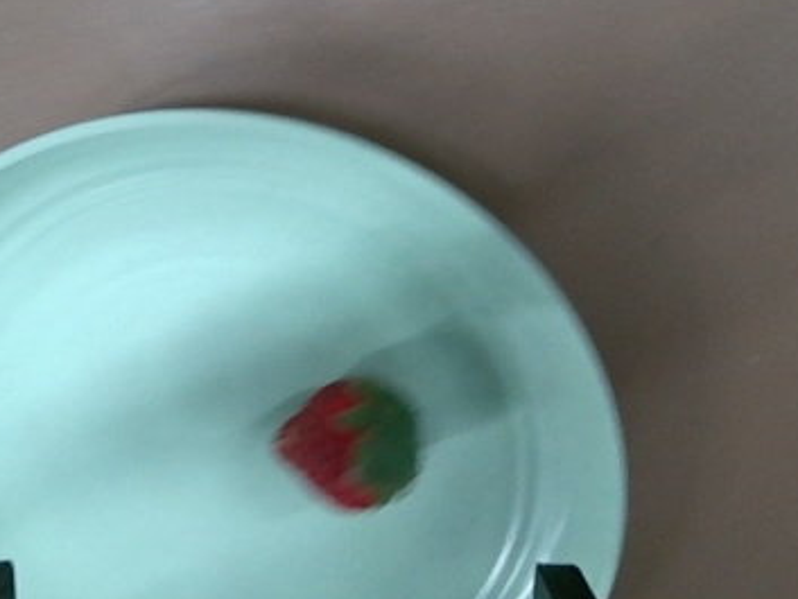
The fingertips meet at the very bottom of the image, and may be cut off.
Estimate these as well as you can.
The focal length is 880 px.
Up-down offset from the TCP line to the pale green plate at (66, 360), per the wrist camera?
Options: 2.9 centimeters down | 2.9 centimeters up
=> 2.9 centimeters up
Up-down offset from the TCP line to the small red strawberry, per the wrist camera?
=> 1.7 centimeters up.
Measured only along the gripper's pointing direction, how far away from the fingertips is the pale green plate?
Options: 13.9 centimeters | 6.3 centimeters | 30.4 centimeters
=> 6.3 centimeters
